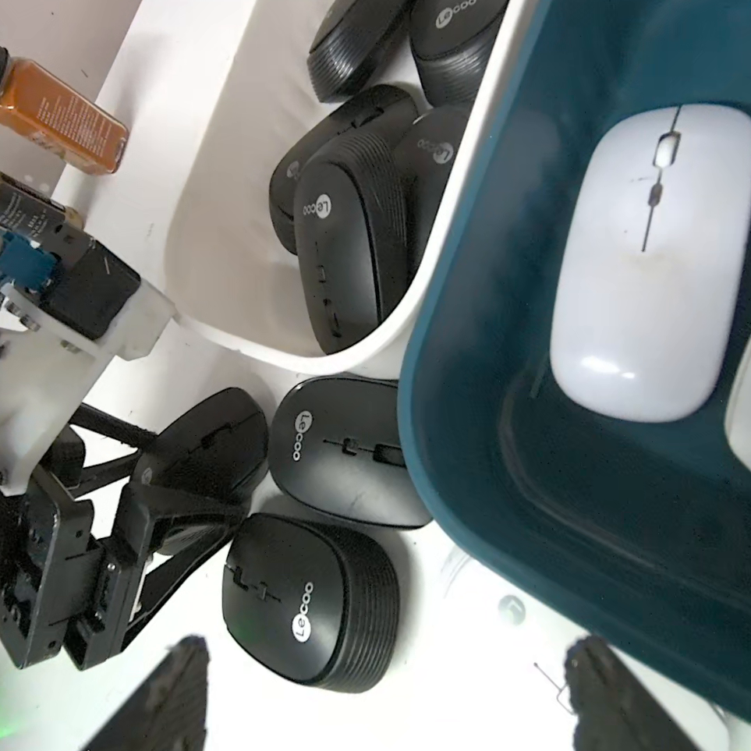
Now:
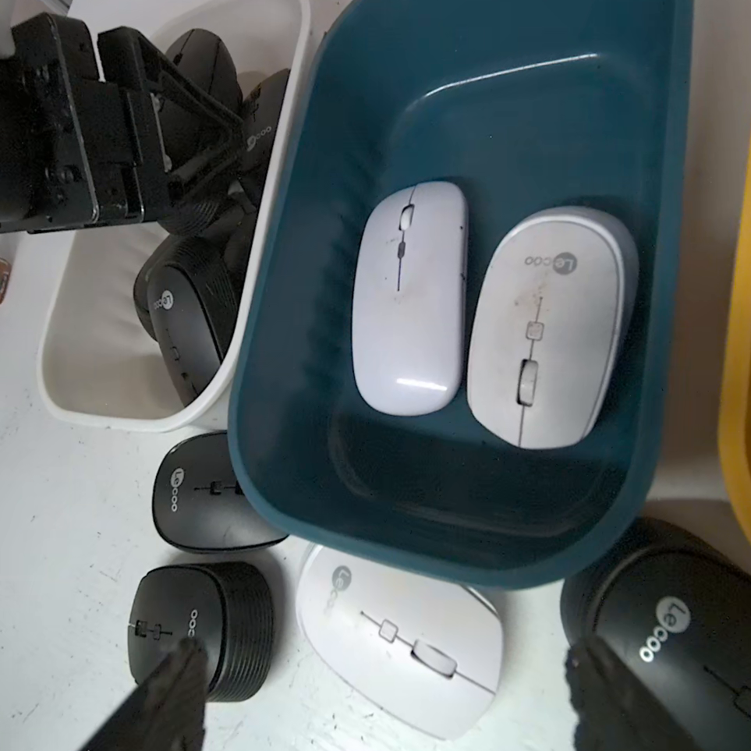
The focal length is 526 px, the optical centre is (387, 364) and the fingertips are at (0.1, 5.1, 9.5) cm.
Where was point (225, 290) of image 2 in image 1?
[396, 205]
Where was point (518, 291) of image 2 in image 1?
out of view
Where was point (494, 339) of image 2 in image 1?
out of view
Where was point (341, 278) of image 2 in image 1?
[547, 216]
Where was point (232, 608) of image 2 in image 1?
[355, 590]
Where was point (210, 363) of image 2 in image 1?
[363, 294]
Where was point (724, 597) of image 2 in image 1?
out of view
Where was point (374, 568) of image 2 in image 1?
[545, 611]
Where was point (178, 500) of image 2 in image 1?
[303, 448]
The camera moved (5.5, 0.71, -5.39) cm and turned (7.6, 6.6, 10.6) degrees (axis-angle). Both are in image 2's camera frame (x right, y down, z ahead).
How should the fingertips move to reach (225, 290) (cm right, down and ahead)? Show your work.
Match in image 1: (396, 205)
Lens distortion: small
Without the rotation = (396, 205) rotated by (-7.6, -6.6, -10.6) degrees = (314, 284)
Disparity in x = 314 - 225 = 89 px
Pixels from centre = 314 - 387 = -73 px
Depth = (focal length × move right - pixels from centre × move ahead) / disparity = (526 × 5.5 - (-73) × (-5.39)) / 89 = (2893 - 393.47) / 89 = 2499.53 / 89 = 28.1 cm
Right of the camera ≈ -8.7 cm
Down from the camera ≈ -3.7 cm
Offset = (right, down, depth) - fingertips = (-8.7, -3.7, 28.1) - (0.1, 5.1, 9.5) = (-8.8, -8.8, 18.6) cm
Would closing now pinch that exact spot? no
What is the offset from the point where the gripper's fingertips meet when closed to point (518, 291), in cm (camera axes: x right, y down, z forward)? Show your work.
Match in image 1: out of view, so can't triangulate
Depth by eye ≈ 21.3 cm
Right of the camera ≈ 5.3 cm
Down from the camera ≈ -2.8 cm
Offset = (right, down, depth) - fingertips = (5.3, -2.8, 21.3) - (0.1, 5.1, 9.5) = (5.2, -7.9, 11.8) cm
Would closing now pinch that exact spot? no
